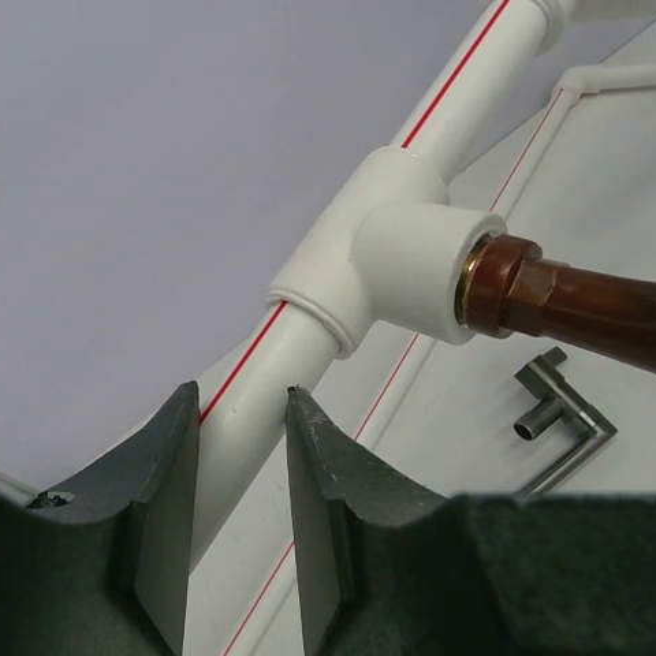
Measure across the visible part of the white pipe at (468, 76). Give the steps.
Actual size ≈ 2.0 cm
Edge pixels: (449, 63), (500, 99)
Size in pixels = √((500 − 449)² + (99 − 63)²) = 62 px
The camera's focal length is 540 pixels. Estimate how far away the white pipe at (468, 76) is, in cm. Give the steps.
Distance = focal length × actual size ÷ size in pixels = 540 × 2.0 ÷ 62 = 17.4 cm
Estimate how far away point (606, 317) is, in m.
0.113
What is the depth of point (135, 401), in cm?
74.2
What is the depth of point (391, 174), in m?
0.153
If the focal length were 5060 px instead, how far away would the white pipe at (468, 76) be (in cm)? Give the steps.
Distance = focal length × actual size ÷ size in pixels = 5060 × 2.0 ÷ 62 = 163.2 cm
